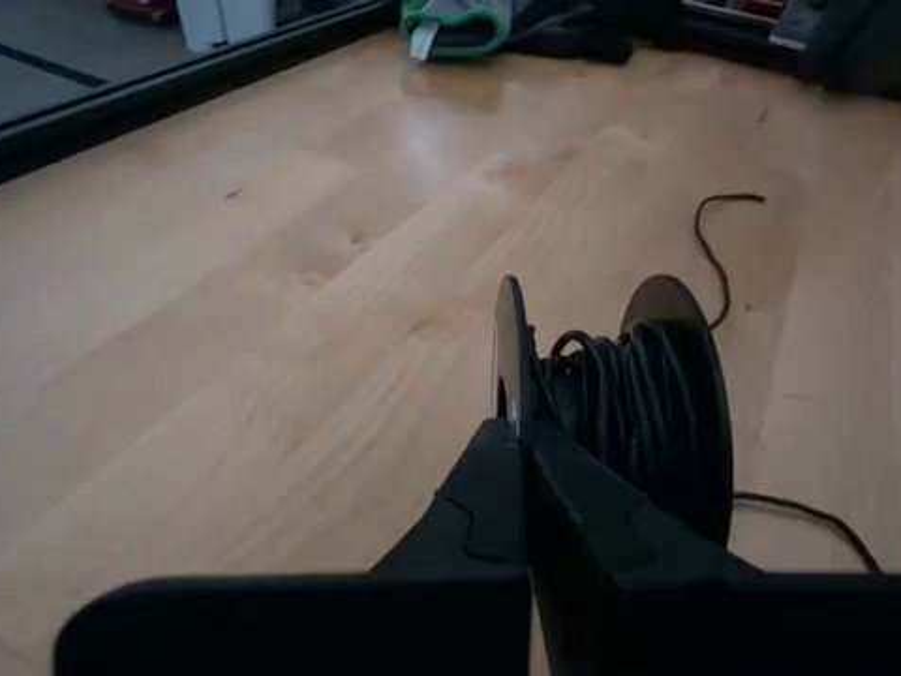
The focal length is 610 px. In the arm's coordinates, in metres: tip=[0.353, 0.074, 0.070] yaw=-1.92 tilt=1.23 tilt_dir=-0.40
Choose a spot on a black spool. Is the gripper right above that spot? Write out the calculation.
Black spool: pixel (627, 404)
Going straight down, the gripper lands at: (475, 630)
Offset right in the picture ≈ 0.023 m
Offset up in the picture ≈ 0.018 m
Picture right, in the arm's axes = (cos(yaw), sin(yaw)) = (cos(-1.92), sin(-1.92)) = (-0.342, -0.940)
Picture up, in the arm's axes = (-sin(yaw), cos(yaw)) = (0.940, -0.342)
Move = offset right × picture right + offset up × picture up = 0.023 × (-0.342, -0.940) + 0.018 × (0.940, -0.342) = (0.009, -0.028) m
Target = tip + move = (0.353, 0.074) + (0.009, -0.028) = (0.362, 0.046) m
Length of the move = √(0.009² + (-0.028)²) = 0.029 m
Lined up (within 0.02 m)? 0.029 ≥ 0.02, so no
